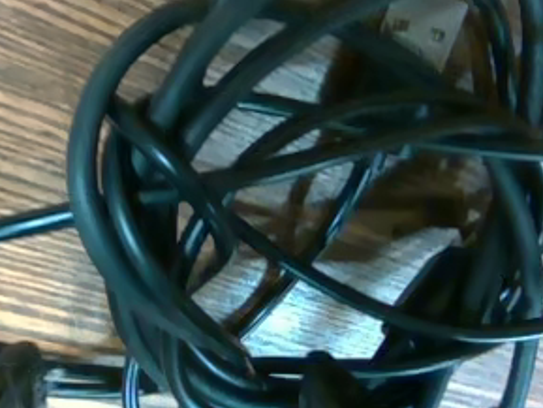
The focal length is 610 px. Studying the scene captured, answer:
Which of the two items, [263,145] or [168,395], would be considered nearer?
[263,145]

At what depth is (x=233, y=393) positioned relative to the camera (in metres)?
0.118

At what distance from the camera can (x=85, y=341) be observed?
0.442ft

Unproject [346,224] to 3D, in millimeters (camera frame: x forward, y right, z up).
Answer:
(137, 16, -4)

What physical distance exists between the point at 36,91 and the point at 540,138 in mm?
85

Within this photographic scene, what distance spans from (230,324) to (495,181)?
6.5 centimetres

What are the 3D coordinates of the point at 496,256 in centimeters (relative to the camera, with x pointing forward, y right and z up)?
(12.3, 4.2, -1.0)

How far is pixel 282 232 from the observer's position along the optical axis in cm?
13.0

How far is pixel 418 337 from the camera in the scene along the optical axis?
12.8cm

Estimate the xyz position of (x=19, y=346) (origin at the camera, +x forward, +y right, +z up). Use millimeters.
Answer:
(87, -37, -21)

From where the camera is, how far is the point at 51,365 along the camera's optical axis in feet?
0.442

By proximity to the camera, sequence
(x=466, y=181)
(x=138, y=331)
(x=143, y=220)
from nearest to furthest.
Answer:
1. (x=143, y=220)
2. (x=138, y=331)
3. (x=466, y=181)

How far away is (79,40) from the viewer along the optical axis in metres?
0.095

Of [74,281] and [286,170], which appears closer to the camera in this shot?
[286,170]

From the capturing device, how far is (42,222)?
0.110 metres

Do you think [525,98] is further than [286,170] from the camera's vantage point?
Yes

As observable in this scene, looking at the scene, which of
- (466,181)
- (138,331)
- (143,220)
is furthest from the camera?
(466,181)

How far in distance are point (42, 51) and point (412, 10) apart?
2.42 inches

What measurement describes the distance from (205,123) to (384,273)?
7.8cm

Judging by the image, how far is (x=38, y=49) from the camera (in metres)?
0.094

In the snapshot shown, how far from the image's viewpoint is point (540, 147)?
0.107m

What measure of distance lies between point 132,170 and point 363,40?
0.042 metres

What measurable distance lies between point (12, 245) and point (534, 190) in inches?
3.87
